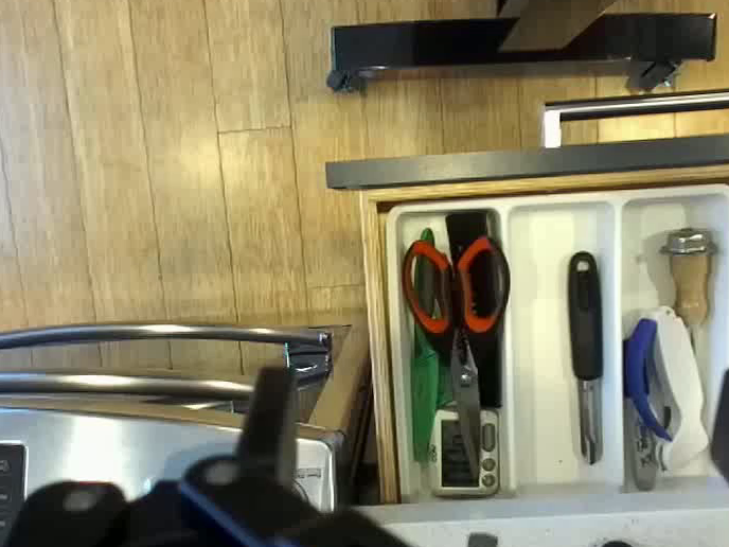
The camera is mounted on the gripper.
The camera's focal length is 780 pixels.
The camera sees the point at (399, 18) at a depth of 141.8 cm.
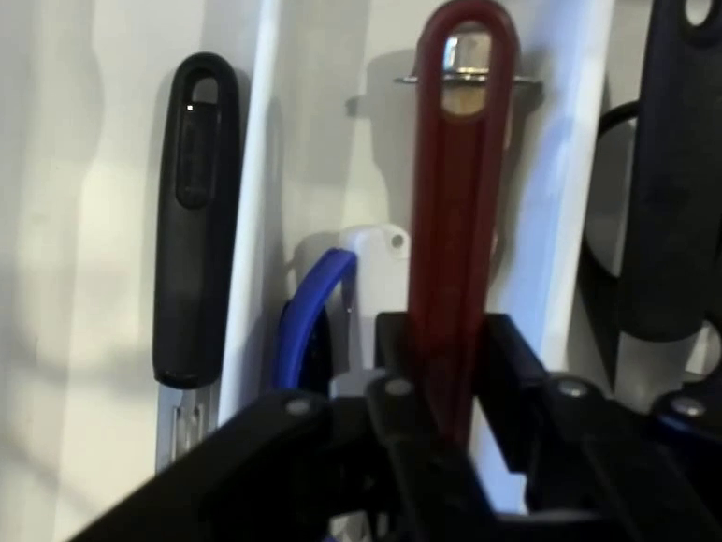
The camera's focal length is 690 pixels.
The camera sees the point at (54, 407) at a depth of 24.6 cm.
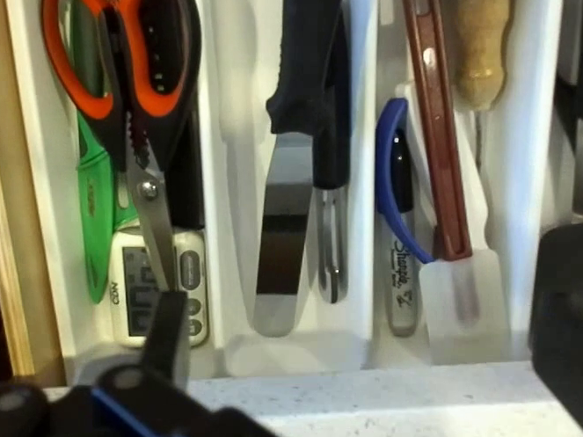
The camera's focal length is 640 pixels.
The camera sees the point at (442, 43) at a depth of 37.0 cm.
